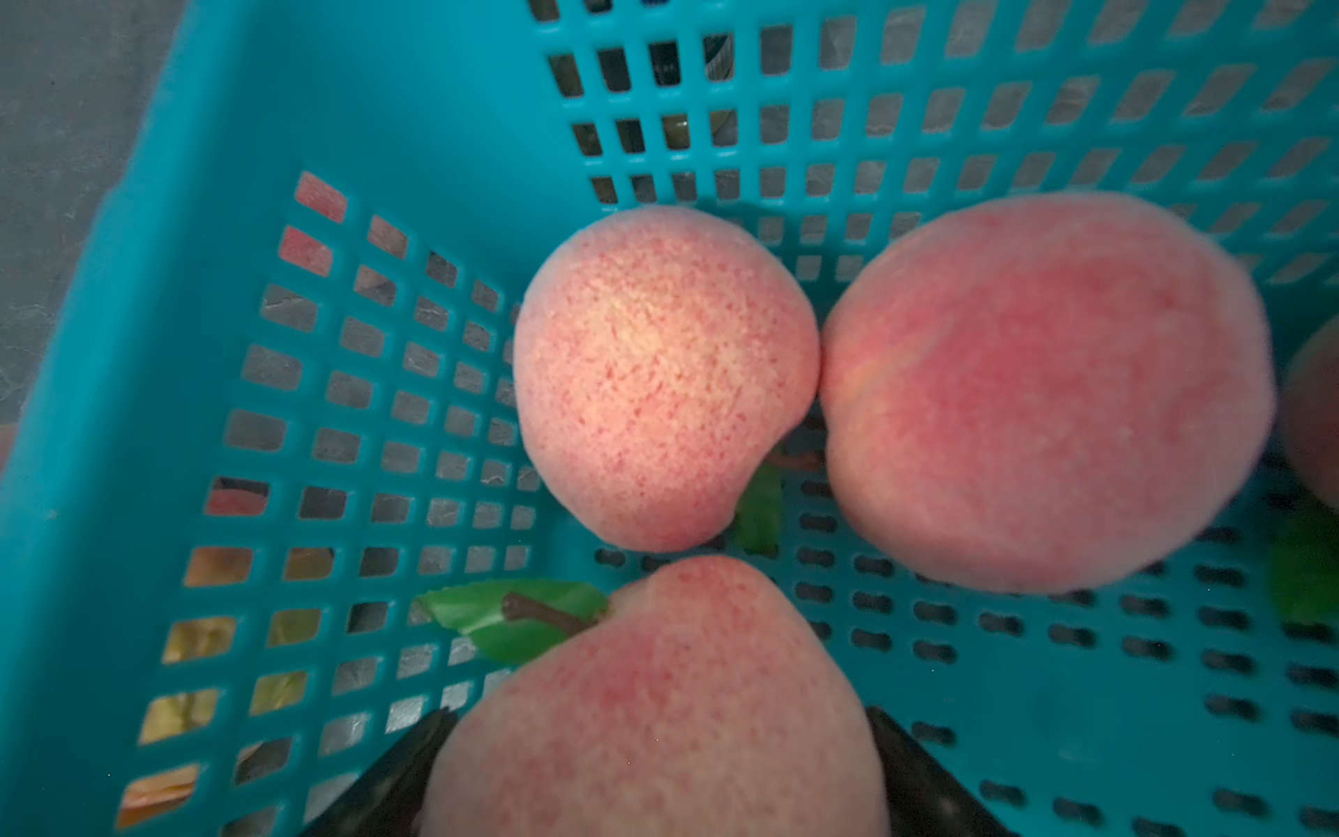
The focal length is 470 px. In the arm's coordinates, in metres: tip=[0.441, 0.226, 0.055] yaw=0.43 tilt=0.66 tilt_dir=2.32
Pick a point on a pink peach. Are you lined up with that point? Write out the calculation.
Pink peach: at (653, 711)
Going straight down, the gripper lands at: (658, 682)
Error right in the picture: about 0.006 m
Error up in the picture: about 0.007 m (measured in the arm's xy plane; from this camera angle, the point appears below the landing spot)
Picture right, in the arm's axes = (cos(yaw), sin(yaw)) = (cos(0.43), sin(0.43)) = (0.909, 0.417)
Picture up, in the arm's axes = (-sin(yaw), cos(yaw)) = (-0.417, 0.909)
Move = error right * picture right + error up * picture up = 0.006 * (0.909, 0.417) + 0.007 * (-0.417, 0.909) = (0.003, 0.009) m
Target = tip + move = (0.441, 0.226) + (0.003, 0.009) = (0.444, 0.235) m
Length of the move = sqrt(0.003^2 + 0.009^2) = 0.009 m
Lined up (within 0.02 m)? 0.009 < 0.02, so yes
